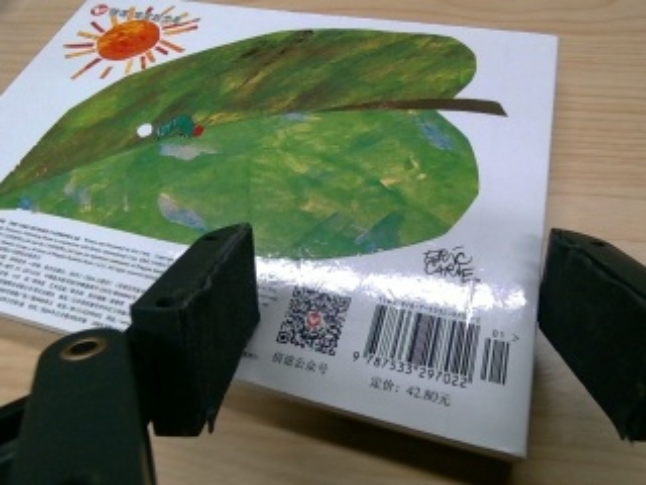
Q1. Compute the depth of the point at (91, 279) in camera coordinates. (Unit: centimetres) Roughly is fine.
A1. 11

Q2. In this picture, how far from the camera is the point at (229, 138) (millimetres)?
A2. 131

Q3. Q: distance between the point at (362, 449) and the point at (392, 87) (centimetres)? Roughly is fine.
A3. 10

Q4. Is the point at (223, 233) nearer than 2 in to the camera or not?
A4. no

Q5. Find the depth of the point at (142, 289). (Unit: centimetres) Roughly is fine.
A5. 10

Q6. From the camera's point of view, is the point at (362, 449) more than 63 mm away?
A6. yes

